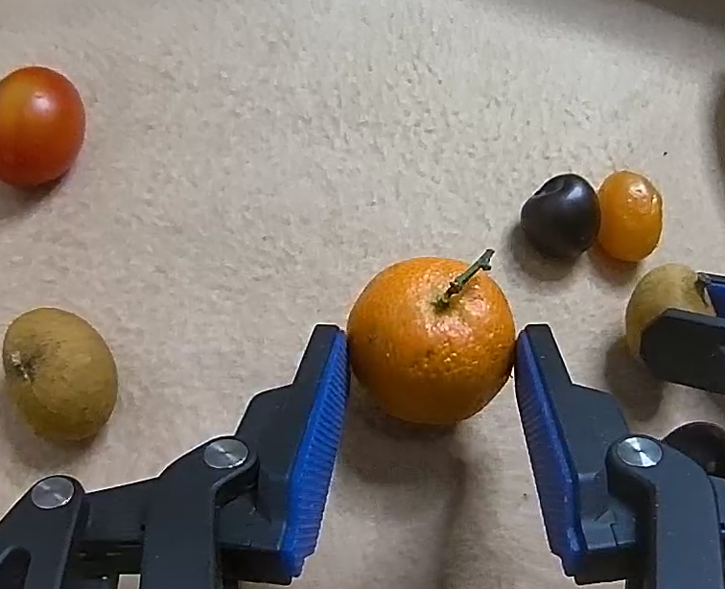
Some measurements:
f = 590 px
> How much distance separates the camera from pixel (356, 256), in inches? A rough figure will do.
6 in
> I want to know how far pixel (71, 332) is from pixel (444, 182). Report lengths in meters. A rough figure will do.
0.11 m
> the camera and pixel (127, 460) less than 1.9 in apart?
no
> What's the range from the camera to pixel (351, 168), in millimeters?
168 mm
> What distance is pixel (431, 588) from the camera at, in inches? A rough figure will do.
5 in
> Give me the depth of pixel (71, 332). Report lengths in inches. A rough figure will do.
4 in
